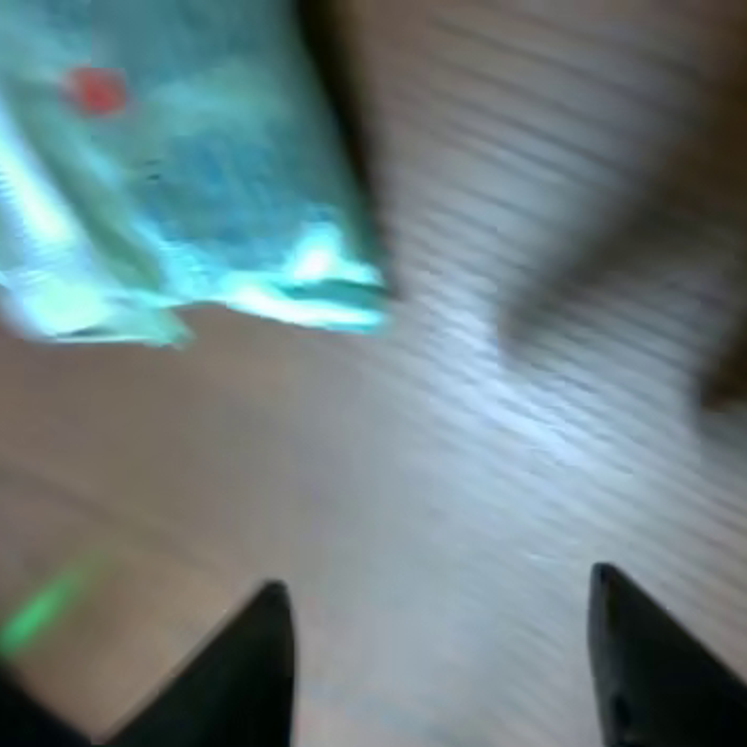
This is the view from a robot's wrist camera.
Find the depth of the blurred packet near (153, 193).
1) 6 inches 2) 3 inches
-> 2
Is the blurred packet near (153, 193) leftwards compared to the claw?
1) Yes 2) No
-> 1
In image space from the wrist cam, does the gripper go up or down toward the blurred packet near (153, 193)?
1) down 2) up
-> 2
